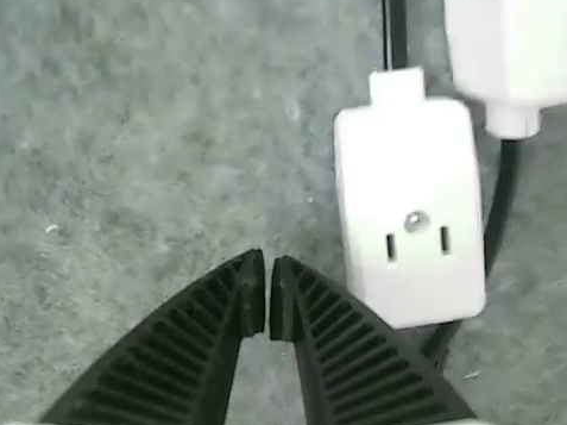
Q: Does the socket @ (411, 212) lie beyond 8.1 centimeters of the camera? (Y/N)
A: Y
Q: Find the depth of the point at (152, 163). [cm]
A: around 13.5 centimeters
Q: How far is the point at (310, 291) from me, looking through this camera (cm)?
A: around 11.7 centimeters
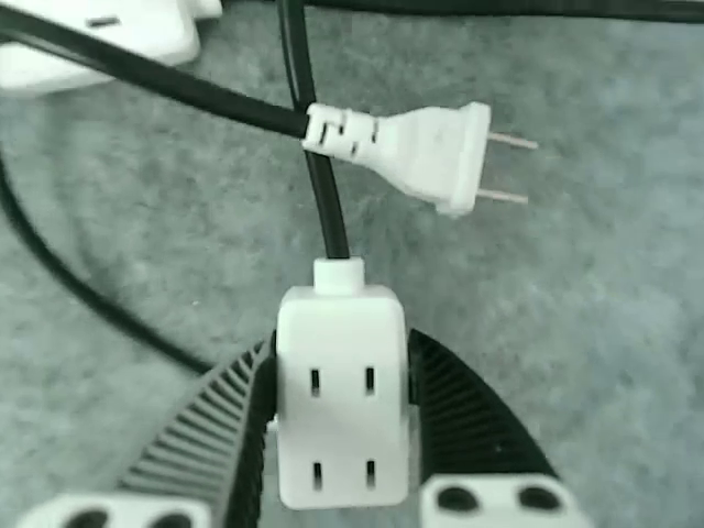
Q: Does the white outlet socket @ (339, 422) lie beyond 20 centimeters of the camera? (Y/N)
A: N
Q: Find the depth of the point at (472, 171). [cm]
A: around 11.9 centimeters
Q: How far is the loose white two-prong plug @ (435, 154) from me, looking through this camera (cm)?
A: around 11.8 centimeters
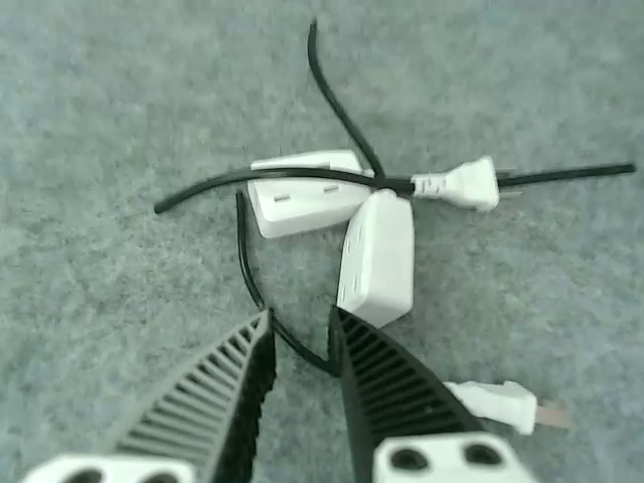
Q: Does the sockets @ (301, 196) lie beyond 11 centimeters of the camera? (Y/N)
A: Y
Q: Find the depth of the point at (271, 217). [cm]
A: around 18.0 centimeters
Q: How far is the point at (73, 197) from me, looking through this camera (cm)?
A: around 19.0 centimeters
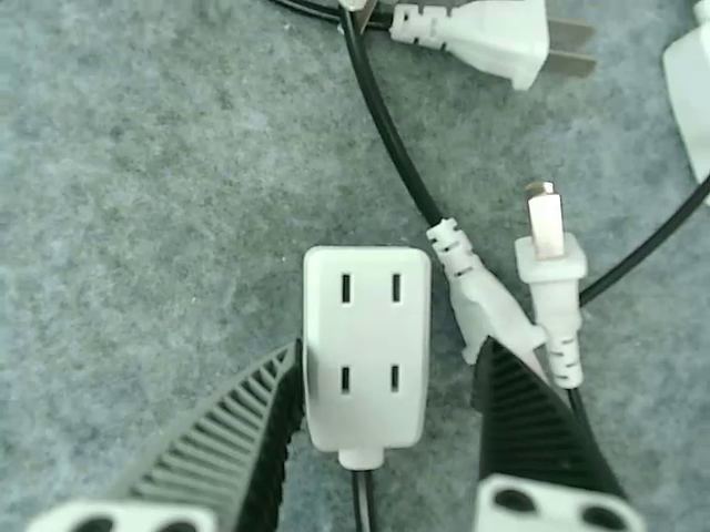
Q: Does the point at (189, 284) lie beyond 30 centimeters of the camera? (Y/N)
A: N
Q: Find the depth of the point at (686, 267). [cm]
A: around 12.7 centimeters
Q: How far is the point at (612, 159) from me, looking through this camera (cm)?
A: around 12.0 centimeters
